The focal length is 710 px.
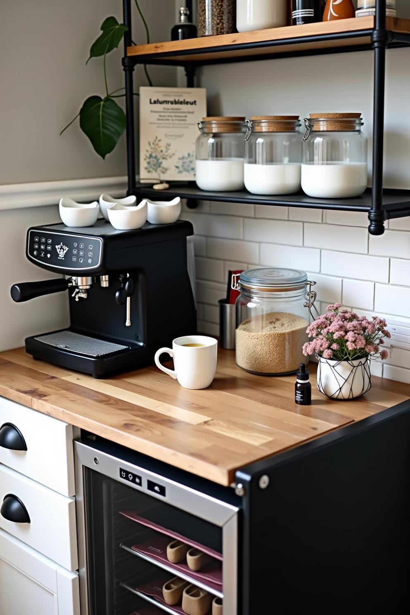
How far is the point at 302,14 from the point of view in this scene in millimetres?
1621

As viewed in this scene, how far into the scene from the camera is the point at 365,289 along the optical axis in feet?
6.20

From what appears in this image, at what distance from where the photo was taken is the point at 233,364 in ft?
6.46

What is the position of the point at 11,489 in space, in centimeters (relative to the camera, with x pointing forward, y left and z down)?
(184, 50, 47)

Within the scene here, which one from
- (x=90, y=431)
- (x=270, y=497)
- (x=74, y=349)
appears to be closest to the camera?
(x=270, y=497)

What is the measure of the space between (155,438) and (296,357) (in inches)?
21.6

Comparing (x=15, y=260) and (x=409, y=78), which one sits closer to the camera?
(x=409, y=78)

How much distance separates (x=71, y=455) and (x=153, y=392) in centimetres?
24

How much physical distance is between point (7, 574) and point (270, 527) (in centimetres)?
95

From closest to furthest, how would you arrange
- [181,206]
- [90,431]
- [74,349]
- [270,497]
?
[270,497] < [90,431] < [74,349] < [181,206]

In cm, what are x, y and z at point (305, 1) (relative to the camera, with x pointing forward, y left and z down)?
(162, -23, -70)

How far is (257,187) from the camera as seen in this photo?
1.81m

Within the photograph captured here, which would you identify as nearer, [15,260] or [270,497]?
[270,497]

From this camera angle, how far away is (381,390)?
176 cm

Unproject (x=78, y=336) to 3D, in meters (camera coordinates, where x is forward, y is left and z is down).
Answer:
(2.04, 0.36, 0.08)

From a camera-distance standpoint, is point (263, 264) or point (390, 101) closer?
point (390, 101)

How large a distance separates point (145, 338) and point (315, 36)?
865 mm

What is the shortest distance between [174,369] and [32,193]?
2.26 ft

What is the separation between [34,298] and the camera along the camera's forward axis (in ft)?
7.01

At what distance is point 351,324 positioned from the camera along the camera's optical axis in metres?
1.64

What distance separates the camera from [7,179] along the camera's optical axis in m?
2.01

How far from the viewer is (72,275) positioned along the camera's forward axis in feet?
6.00

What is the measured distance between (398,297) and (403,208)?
0.29 metres
